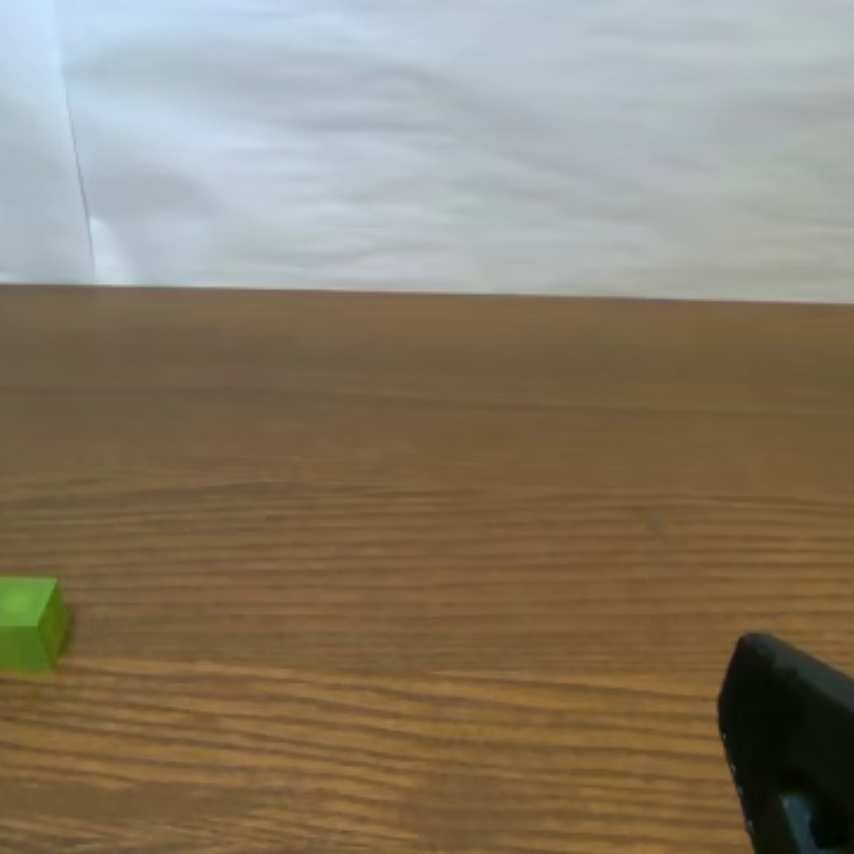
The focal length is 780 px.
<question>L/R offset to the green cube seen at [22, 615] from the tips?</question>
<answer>It's 0.124m left.</answer>
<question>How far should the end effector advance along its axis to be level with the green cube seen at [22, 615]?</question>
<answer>0.154m ahead.</answer>
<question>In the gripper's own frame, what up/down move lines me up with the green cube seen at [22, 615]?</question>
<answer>You'd move 0.128m down.</answer>
